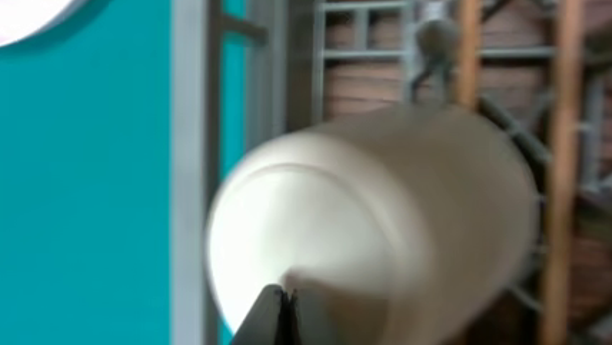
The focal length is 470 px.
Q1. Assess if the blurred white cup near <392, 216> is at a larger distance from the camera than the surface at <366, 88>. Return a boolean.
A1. false

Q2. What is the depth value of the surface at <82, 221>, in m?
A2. approximately 0.246 m

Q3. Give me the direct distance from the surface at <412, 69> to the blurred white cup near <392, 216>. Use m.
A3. approximately 0.105 m

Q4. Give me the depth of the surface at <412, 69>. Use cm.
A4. approximately 17.8 cm

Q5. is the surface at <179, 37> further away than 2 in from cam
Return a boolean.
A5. true

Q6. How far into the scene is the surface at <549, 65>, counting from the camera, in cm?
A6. approximately 17.4 cm

